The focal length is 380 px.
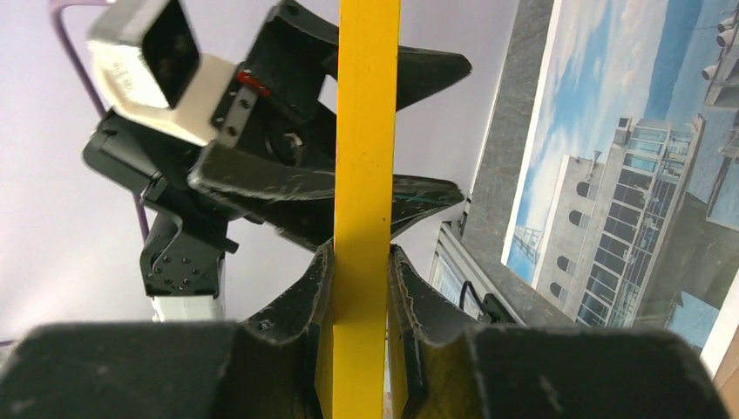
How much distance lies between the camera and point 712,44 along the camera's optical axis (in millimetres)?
308

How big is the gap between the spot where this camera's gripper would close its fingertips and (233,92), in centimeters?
12.9

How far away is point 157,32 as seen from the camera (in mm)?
170

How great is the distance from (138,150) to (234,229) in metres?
0.48

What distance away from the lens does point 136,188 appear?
0.27 metres

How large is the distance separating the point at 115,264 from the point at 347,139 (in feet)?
2.60

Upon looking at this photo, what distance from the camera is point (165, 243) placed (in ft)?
0.94

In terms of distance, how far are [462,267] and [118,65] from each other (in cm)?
64.2

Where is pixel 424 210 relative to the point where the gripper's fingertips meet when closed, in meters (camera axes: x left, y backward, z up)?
(-0.030, -0.039, 0.017)

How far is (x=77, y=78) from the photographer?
0.58m

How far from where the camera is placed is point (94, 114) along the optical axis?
607mm

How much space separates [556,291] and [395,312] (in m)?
0.45

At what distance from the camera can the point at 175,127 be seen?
19.7 centimetres

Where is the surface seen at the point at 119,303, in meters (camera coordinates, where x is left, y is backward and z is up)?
(0.512, -0.773, -0.191)

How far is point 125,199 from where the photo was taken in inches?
26.65

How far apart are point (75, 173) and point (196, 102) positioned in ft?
1.96

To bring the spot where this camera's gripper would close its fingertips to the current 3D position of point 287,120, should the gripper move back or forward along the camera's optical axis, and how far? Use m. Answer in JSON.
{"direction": "forward", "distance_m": 0.083}

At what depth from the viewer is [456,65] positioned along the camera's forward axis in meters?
0.22

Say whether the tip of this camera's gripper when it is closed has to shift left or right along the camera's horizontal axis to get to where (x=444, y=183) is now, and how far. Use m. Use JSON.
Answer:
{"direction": "right", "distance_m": 0.038}

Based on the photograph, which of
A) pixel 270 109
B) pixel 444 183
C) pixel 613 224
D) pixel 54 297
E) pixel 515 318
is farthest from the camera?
pixel 54 297

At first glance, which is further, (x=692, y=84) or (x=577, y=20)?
(x=577, y=20)

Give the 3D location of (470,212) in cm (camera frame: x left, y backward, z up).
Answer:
(-18.9, -69.4, -0.3)

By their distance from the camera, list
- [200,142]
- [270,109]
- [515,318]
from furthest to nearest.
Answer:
[515,318], [270,109], [200,142]

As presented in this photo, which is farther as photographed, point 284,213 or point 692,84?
point 692,84

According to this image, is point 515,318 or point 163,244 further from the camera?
point 515,318

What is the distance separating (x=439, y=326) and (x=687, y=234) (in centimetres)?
36.5

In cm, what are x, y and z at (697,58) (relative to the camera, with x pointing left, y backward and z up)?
(-28.0, -31.7, 12.9)
